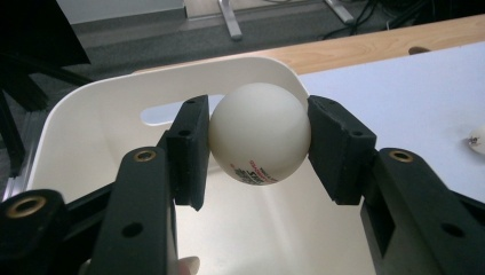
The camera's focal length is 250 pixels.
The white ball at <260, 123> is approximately 4 centimetres in width.
